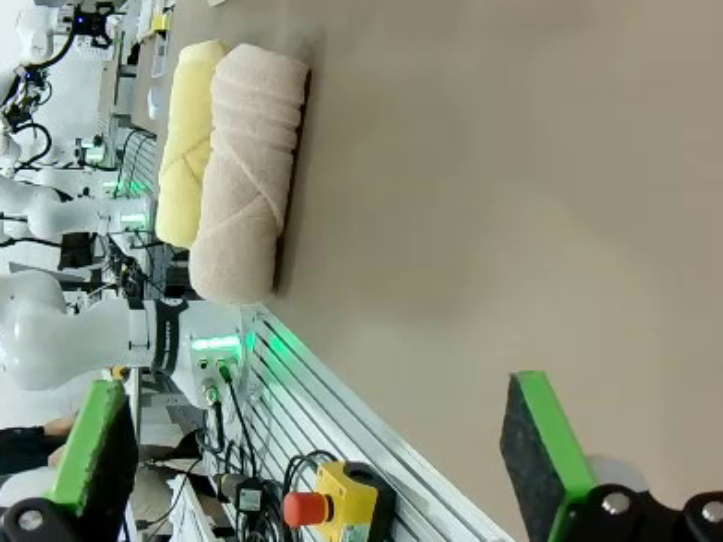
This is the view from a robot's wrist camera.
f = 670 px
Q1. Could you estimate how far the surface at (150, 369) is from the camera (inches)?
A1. About 44.7 inches.

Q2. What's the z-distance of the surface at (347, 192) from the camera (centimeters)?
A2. Depth: 47.0 centimeters.

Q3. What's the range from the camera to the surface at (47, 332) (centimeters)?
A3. Approximately 93.9 centimeters.

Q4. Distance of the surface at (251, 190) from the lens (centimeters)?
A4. Around 53.5 centimeters.

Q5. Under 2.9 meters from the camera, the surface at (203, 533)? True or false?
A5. true

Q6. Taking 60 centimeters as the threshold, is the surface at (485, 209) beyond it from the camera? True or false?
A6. false

